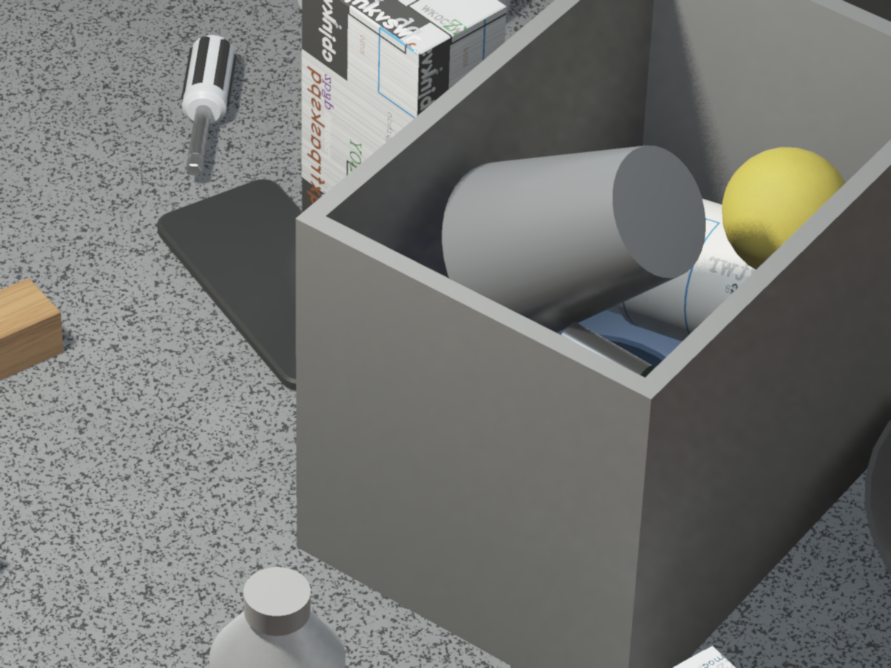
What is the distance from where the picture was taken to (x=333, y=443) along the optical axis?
185.7 cm

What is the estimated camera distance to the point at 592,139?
6.521 ft

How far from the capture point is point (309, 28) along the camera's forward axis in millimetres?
2016

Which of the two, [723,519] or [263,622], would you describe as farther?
[723,519]

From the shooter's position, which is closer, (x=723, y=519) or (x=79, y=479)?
(x=723, y=519)

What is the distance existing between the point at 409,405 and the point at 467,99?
6.19 inches

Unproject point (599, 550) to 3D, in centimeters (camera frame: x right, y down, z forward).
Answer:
(7.2, 10.1, 177.5)

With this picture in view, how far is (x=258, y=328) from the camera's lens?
80.04 inches

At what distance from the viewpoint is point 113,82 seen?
7.207ft

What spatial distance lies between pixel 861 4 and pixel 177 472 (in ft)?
1.805

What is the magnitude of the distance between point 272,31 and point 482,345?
0.537 m

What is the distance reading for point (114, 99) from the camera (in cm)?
218.5

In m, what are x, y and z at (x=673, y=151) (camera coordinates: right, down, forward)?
(0.121, -0.098, 2.031)

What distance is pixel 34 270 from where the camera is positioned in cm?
207.5

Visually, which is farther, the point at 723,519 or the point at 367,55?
the point at 367,55

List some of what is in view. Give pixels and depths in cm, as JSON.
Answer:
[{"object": "cup", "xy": [573, 231], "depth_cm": 179.0}, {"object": "ball", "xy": [774, 200], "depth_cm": 186.0}]

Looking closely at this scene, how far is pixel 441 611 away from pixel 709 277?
0.219 m

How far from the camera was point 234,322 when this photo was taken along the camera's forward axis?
2.042 meters
